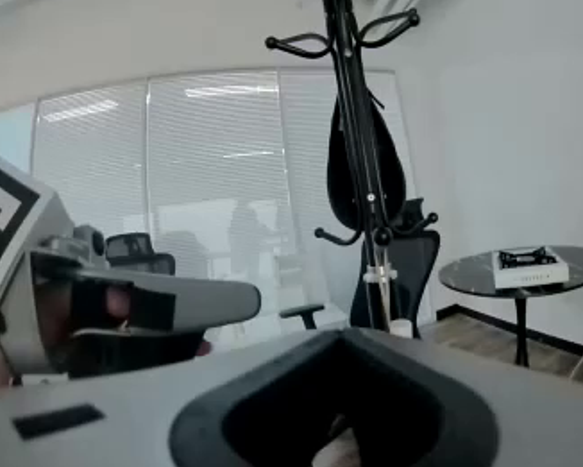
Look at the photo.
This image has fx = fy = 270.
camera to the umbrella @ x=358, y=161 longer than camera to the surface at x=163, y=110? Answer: nope
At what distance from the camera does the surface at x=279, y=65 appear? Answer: 196 centimetres
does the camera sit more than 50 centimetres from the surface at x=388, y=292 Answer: nope
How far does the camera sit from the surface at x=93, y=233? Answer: 17 centimetres
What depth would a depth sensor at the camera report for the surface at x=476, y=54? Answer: 142 centimetres
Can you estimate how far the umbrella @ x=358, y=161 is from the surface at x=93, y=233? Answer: 35 centimetres
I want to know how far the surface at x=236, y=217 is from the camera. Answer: 202 centimetres
